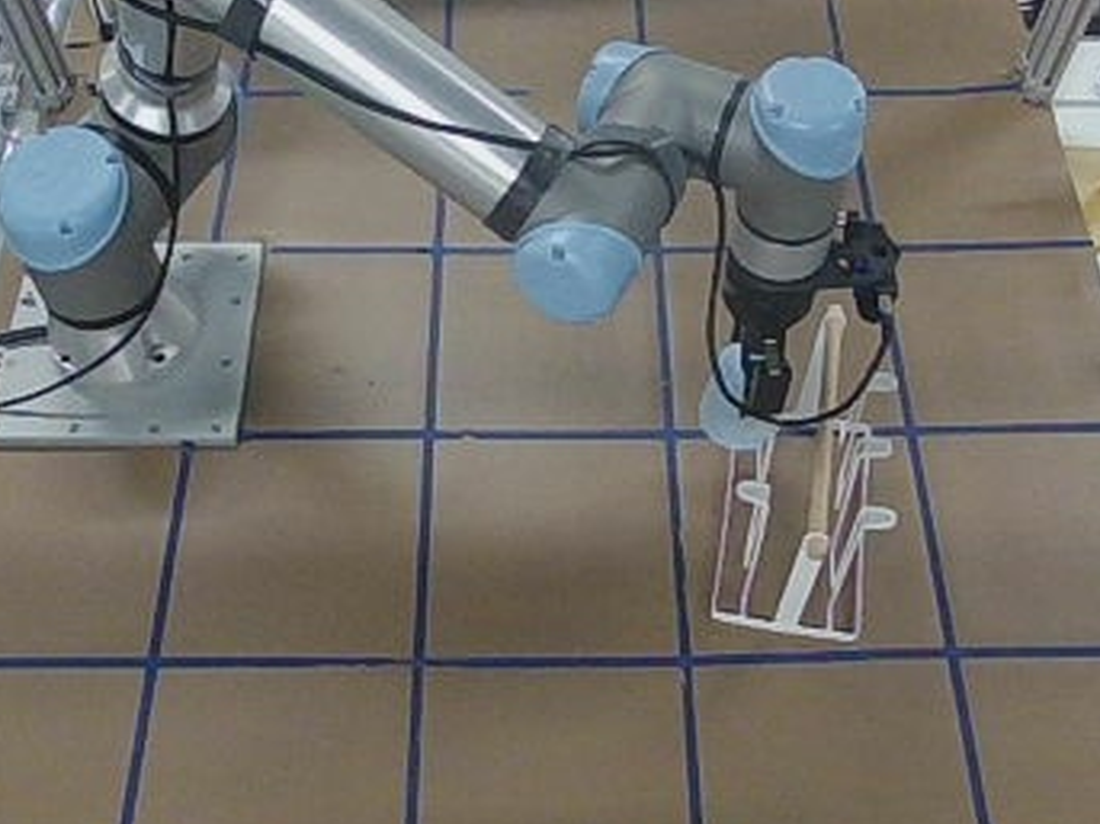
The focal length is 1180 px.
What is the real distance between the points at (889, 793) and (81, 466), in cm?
81.3
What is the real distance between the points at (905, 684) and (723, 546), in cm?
20.3
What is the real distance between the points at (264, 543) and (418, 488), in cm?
15.4
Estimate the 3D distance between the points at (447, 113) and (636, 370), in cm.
52.3
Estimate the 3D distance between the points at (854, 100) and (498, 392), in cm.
52.1
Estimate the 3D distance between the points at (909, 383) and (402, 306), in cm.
53.2
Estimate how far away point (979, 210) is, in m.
1.316
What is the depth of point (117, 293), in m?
1.096
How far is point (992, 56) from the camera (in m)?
1.441
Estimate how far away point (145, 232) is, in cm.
108.6
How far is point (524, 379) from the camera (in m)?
1.214
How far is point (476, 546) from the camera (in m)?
1.119
